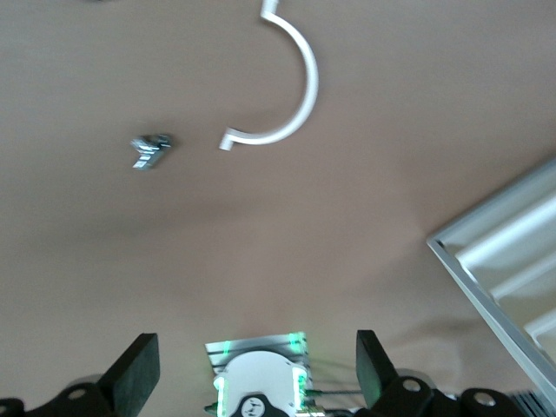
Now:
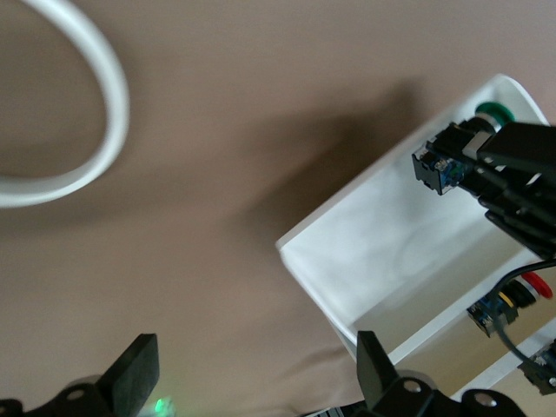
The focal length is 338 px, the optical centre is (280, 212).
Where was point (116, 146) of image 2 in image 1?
[304, 109]
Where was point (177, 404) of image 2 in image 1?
[309, 343]
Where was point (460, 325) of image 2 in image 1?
out of view
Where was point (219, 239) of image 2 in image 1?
[358, 189]
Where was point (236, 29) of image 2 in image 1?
[385, 33]
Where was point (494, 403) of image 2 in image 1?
on the gripper
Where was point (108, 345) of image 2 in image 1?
[271, 266]
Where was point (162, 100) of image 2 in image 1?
[333, 81]
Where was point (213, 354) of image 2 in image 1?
[342, 296]
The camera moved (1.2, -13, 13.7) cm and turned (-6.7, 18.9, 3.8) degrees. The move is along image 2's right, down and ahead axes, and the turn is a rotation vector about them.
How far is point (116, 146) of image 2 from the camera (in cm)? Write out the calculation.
Match in image 1: (304, 109)
Lens distortion: small
Corrected for the turn = (304, 109) rotated by (6.7, -18.9, -3.8) degrees = (180, 61)
Disparity in y = 61 - 146 = -85 px
Pixels from centre = 61 - 212 = -151 px
Depth = (focal length · move down - pixels from centre · move ahead) / disparity = (338 · (-13) - (-151) · 13.7) / (-85) = (-4394 - (-2068.7)) / (-85) = -2325.3 / (-85) = 27.4 cm
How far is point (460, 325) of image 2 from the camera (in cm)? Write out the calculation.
Match in image 1: out of view, so can't triangulate
Depth ≈ 35.8 cm
